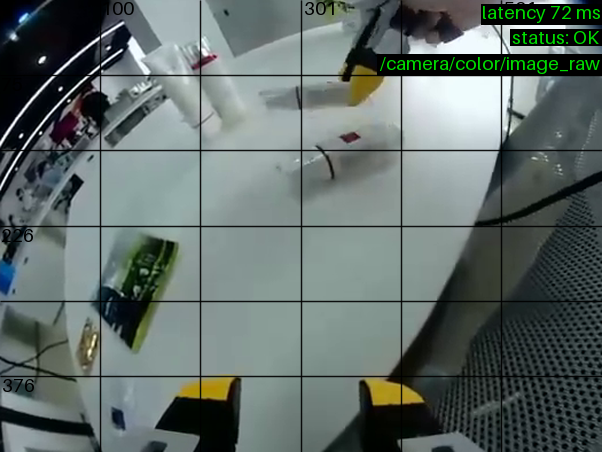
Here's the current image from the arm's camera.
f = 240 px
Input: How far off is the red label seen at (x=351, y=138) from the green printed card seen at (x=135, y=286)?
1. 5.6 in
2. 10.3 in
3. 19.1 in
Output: 2
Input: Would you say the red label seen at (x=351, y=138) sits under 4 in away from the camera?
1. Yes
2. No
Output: 2
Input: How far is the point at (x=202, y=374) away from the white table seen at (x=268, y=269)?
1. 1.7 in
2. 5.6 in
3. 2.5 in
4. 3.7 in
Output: 4
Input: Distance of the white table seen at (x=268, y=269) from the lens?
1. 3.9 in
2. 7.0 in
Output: 2
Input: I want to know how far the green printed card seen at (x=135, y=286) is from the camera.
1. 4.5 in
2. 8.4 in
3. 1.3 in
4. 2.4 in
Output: 2
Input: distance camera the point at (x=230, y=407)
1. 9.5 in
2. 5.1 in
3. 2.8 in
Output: 3
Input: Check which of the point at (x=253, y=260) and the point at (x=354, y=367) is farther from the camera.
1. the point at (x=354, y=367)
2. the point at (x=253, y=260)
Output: 2
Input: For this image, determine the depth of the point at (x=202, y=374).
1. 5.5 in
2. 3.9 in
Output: 1
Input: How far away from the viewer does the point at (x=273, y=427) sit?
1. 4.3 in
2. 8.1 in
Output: 1
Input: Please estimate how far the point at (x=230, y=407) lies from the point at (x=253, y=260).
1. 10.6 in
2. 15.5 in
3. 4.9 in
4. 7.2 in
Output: 3
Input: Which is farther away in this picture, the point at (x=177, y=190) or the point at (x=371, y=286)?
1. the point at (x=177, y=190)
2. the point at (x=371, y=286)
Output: 1
